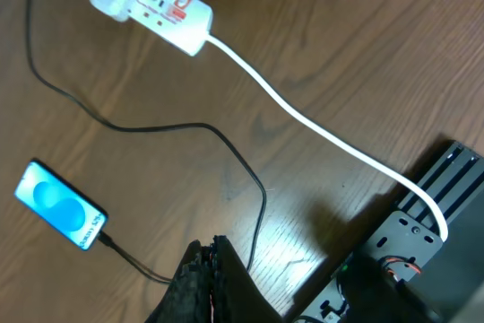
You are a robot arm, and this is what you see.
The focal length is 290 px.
what length is the phone
Answer in inches. Answer: I'd guess 6.1 inches.
